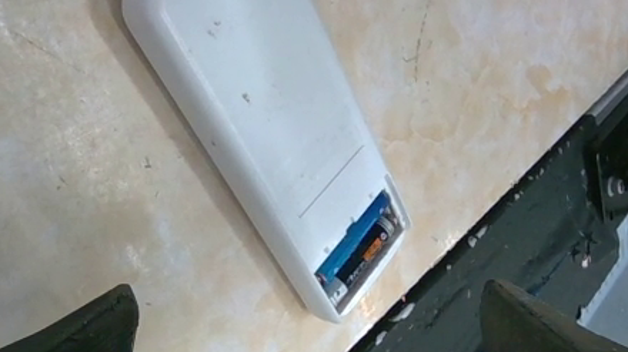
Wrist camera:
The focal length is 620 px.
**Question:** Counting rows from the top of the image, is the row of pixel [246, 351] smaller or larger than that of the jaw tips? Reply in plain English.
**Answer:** The row number is larger for pixel [246, 351].

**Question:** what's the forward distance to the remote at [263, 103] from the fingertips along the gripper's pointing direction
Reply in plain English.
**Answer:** 2.3 in or so.

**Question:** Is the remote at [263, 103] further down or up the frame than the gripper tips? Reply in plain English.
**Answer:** The remote at [263, 103] is further up in the frame.

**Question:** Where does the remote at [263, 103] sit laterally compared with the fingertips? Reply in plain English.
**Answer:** 0.6 in left to line up with the remote at [263, 103].

